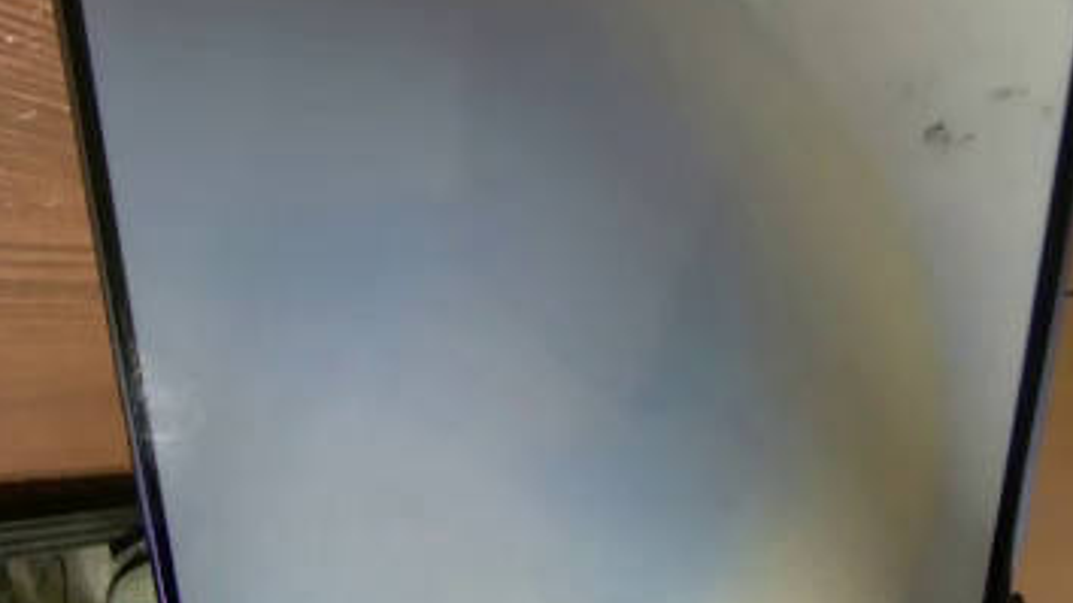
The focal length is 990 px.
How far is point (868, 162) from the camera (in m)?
0.075
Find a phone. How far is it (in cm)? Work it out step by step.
Position in the image: (583, 59)
Edge pixels: (110, 312), (1056, 312)
Size in the image = 1056 − 110 = 946 px
Physical size ≈ 7.5 cm
Depth = focal length × physical size / size in the image = 990 × 7.5 / 946 = 7.8 cm
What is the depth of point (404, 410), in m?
0.080
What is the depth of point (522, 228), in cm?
7.6
